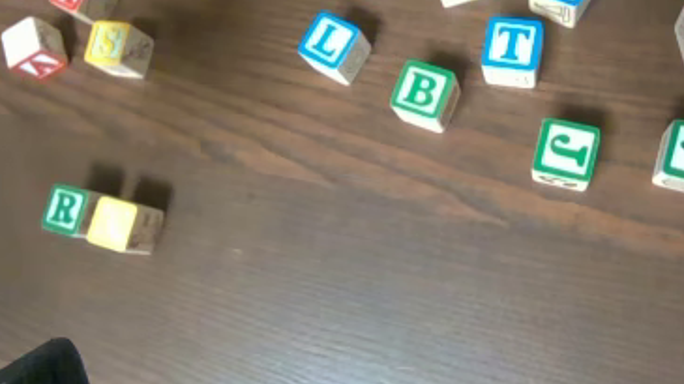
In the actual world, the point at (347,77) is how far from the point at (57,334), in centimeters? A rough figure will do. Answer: I get 26 cm.
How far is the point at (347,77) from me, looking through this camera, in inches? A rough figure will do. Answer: I'd estimate 15 in.
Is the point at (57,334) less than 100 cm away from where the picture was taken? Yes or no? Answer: Yes
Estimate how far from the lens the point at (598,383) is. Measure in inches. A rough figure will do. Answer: Depth: 13 in.
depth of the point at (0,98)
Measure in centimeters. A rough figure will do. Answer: Somewhere near 48 cm.
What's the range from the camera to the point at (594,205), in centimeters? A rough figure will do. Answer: 33 cm, roughly.
